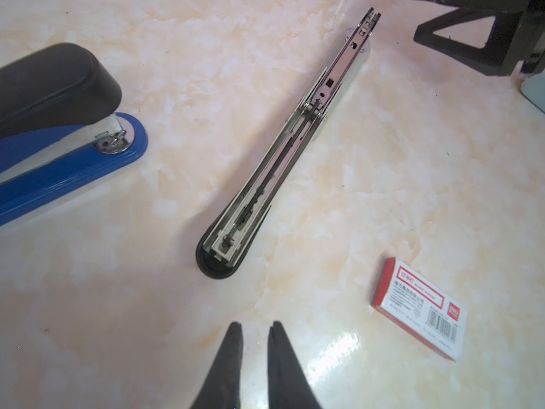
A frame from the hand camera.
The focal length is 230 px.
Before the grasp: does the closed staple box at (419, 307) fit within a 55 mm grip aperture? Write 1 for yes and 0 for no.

1

